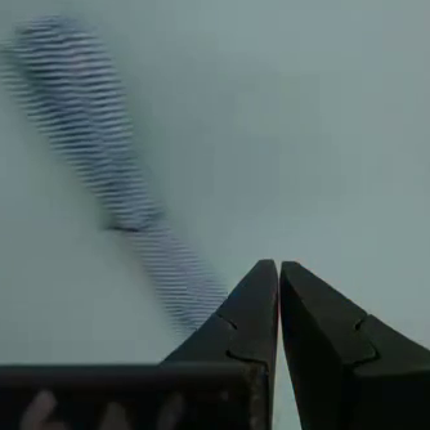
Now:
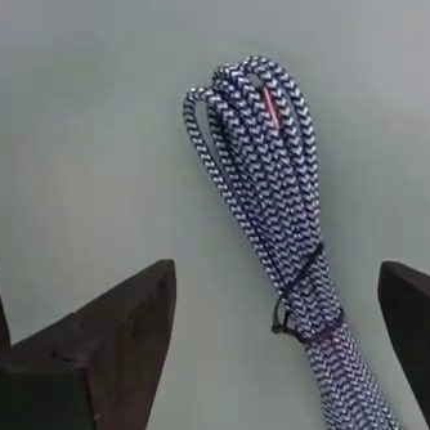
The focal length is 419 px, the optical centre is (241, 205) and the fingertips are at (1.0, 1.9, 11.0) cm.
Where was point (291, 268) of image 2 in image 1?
[111, 181]
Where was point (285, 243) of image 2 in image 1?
[103, 163]
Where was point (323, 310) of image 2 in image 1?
[146, 211]
